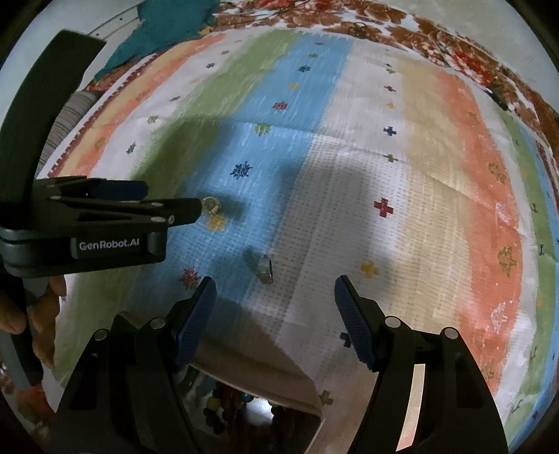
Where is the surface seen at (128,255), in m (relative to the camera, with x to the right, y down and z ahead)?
(-0.060, 0.011, 0.070)

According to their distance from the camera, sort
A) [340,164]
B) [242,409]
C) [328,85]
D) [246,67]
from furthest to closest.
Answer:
[246,67] > [328,85] > [340,164] > [242,409]

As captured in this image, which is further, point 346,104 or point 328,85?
point 328,85

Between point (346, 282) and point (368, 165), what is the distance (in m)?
0.14

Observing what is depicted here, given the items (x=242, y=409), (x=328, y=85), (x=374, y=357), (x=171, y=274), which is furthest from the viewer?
(x=328, y=85)

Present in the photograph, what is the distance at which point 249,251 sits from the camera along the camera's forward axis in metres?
0.18

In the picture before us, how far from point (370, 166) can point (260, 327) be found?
0.18 meters

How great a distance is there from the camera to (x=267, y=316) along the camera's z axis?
0.16 metres

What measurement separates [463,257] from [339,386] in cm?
16.7

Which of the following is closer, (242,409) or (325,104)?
(242,409)

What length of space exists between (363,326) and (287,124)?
0.22 metres

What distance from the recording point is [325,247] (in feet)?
0.57

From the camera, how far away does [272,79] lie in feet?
0.90

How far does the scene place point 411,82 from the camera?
0.853ft

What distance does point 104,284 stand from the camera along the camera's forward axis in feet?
0.56

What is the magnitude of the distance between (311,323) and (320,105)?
24.8cm

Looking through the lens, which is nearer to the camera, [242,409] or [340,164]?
[242,409]

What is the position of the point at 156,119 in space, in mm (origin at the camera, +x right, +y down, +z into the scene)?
(-189, -169, 263)

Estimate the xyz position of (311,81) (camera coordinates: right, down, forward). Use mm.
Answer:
(49, -221, 265)

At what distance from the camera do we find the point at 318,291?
16.2cm

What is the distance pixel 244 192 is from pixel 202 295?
125 mm

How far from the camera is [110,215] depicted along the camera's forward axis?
6.6 centimetres

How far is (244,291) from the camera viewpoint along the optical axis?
16.9 centimetres
